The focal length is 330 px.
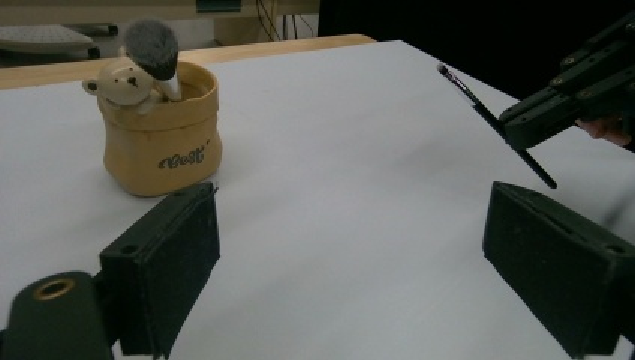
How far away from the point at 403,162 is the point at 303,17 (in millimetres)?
1845

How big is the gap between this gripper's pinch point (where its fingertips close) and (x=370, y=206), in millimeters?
174

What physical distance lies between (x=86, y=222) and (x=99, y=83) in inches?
3.88

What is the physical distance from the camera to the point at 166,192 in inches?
9.65

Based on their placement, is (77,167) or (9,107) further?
(9,107)

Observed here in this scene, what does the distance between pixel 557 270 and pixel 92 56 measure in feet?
6.50

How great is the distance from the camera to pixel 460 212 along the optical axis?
0.30m

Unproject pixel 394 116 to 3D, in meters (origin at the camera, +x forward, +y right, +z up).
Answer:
(0.416, 0.098, 0.082)

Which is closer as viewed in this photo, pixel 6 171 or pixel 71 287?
pixel 71 287

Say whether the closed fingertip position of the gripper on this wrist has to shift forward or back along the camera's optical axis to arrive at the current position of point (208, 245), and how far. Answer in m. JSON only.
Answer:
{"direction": "back", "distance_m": 0.023}

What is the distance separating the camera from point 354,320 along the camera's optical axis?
7.96 inches

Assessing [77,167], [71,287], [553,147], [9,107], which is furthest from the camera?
[553,147]

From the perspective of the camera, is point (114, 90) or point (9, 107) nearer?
point (114, 90)

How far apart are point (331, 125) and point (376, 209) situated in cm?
13.2

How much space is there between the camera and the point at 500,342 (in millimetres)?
208

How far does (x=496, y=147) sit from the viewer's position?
1.313 ft

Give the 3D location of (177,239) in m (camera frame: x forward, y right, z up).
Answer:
(0.073, -0.032, -0.013)

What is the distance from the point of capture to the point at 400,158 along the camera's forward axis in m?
0.35

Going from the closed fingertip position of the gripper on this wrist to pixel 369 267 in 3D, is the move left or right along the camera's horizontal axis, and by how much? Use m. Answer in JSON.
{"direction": "right", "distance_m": 0.027}

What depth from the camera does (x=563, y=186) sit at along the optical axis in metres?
0.36

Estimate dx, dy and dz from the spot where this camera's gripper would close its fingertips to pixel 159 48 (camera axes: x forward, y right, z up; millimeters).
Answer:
(41, -85, 70)

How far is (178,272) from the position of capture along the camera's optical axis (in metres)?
0.07

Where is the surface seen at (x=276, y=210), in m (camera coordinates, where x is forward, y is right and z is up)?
(0.259, -0.033, -0.024)

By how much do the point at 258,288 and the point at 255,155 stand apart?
5.42 inches

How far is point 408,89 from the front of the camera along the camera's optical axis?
487mm

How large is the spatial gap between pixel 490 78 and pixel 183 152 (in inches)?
48.53

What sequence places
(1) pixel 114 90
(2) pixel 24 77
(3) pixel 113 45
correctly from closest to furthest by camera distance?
(1) pixel 114 90, (2) pixel 24 77, (3) pixel 113 45
